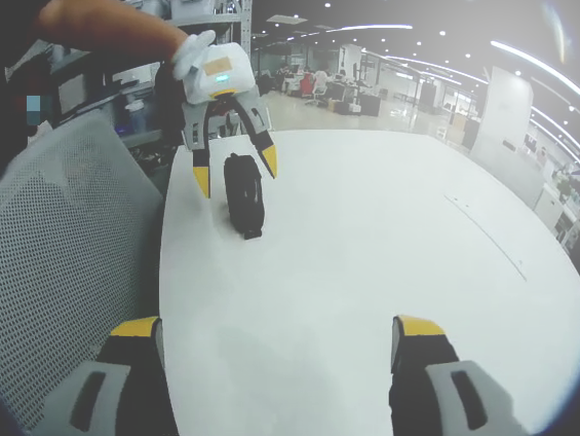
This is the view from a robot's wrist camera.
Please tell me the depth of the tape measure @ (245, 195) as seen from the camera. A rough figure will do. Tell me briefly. Approximately 0.27 m.
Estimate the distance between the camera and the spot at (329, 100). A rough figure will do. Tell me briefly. About 4.05 m from the camera.
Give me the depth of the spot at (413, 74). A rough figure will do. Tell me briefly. Roughly 4.29 m from the viewpoint.
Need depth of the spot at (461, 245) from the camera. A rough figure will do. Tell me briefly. Looks like 0.30 m.
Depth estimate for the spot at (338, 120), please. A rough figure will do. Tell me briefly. Somewhere near 3.60 m.
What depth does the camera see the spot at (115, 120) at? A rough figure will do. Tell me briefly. 0.86 m from the camera.
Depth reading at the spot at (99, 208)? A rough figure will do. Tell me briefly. Around 0.18 m.
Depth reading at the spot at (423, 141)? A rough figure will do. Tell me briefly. Roughly 0.81 m.
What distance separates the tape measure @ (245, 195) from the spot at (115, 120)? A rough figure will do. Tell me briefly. approx 1.24 m
